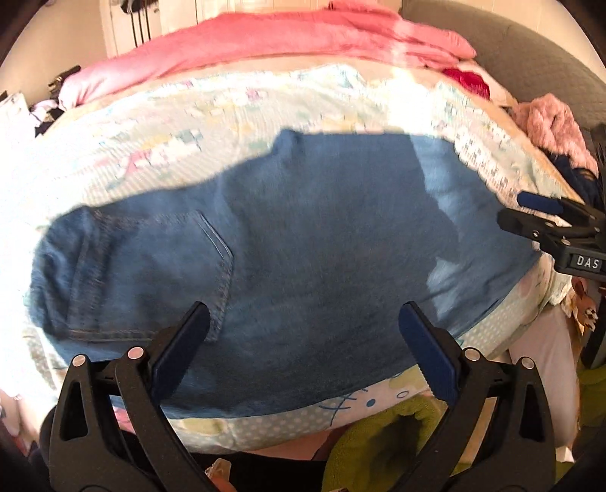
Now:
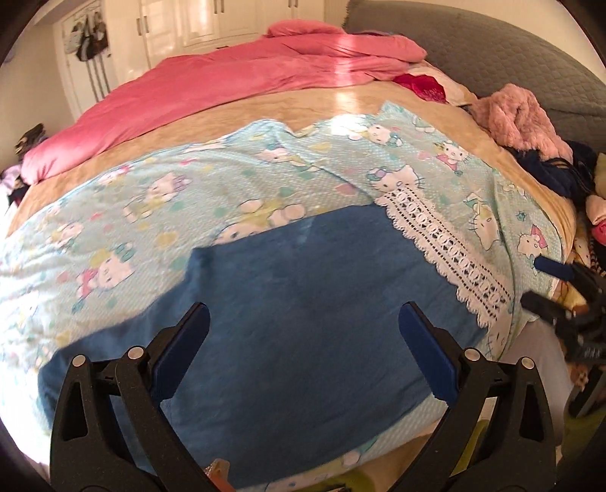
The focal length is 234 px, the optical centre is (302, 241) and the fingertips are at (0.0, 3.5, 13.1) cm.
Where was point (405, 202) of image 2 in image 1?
[467, 144]
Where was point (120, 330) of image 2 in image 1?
[176, 191]
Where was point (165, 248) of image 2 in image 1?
[241, 135]
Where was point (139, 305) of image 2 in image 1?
[204, 175]
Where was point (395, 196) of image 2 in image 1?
[459, 138]
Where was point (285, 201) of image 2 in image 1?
[364, 120]
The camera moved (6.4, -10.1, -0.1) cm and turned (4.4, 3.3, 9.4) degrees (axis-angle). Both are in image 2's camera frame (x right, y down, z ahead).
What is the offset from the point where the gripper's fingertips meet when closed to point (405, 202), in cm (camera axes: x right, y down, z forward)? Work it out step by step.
Same point in image 1: (467, 144)
Lens distortion: too large to triangulate
Depth by eye ~ 26.7 cm
Right of the camera ~ 12.7 cm
Down from the camera ~ -4.8 cm
From the fingertips = (right, down, depth) - fingertips = (12.7, -4.8, 26.7) - (0.0, 3.5, 13.1) = (12.7, -8.3, 13.6) cm
Between the fingers? no
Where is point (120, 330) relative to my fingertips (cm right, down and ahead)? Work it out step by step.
Same point in image 1: (176, 191)
Lens distortion: too large to triangulate
Depth by eye ~ 17.2 cm
Right of the camera ~ -18.6 cm
Down from the camera ~ 9.1 cm
From the fingertips = (right, down, depth) - fingertips = (-18.6, 9.1, 17.2) - (0.0, 3.5, 13.1) = (-18.6, 5.6, 4.1) cm
Between the fingers? no
